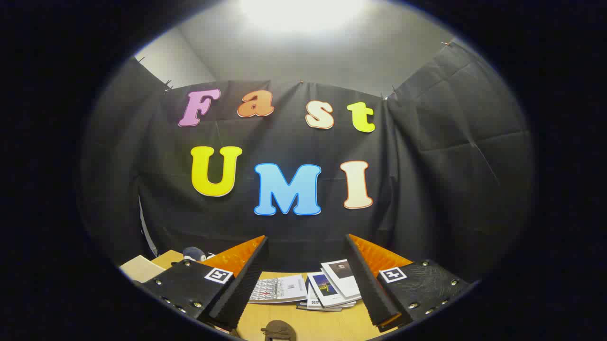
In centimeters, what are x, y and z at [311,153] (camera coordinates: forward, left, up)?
(88.9, -1.7, 15.6)

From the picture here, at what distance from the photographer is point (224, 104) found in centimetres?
84.3

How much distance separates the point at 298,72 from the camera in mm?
1251

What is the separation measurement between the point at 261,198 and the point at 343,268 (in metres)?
0.556

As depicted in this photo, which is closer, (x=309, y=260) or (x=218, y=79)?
(x=309, y=260)

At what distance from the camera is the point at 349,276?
17.48 inches

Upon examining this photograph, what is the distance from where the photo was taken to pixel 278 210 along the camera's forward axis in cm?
79.2

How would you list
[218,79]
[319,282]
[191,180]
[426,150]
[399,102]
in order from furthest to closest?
[218,79] → [399,102] → [191,180] → [426,150] → [319,282]

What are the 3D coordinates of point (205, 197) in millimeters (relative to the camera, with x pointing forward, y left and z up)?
(723, 579, -135)

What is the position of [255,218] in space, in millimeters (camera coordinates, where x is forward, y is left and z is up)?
(761, 280, -251)

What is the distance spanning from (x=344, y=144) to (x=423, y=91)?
26.02 inches

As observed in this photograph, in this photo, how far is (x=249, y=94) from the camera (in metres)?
0.898

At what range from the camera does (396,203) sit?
0.840 metres

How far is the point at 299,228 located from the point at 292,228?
41 millimetres

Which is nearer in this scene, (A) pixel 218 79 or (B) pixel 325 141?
(B) pixel 325 141

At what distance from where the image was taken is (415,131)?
71.4cm

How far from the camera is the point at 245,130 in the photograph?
84.1cm

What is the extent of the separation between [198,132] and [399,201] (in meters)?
1.328

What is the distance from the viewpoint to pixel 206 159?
0.766m

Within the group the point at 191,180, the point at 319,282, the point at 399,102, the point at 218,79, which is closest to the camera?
the point at 319,282

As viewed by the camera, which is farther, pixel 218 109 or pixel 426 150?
pixel 218 109

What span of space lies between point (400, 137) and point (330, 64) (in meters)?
1.161

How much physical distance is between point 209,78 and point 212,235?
66.10 inches
